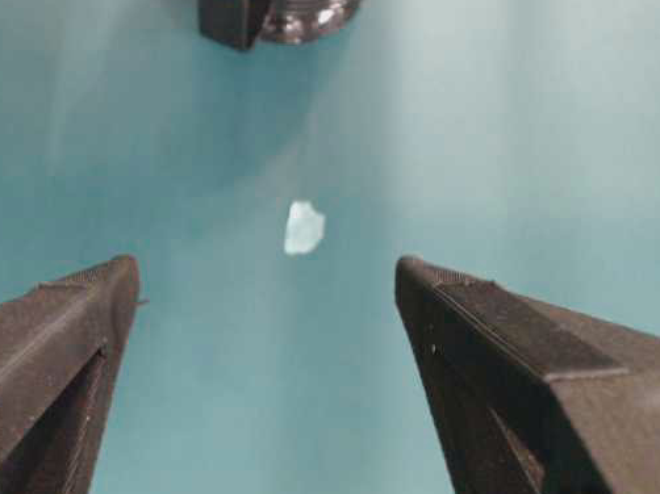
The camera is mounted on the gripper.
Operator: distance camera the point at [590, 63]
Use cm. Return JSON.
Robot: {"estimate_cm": 31}
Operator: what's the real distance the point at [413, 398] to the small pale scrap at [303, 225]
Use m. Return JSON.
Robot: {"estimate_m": 0.07}
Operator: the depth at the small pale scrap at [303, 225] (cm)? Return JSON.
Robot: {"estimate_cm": 27}
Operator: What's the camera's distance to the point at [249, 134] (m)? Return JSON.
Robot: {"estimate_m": 0.28}
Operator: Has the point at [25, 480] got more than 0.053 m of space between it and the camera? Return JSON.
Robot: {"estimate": true}
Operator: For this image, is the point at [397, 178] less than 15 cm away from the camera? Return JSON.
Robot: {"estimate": false}
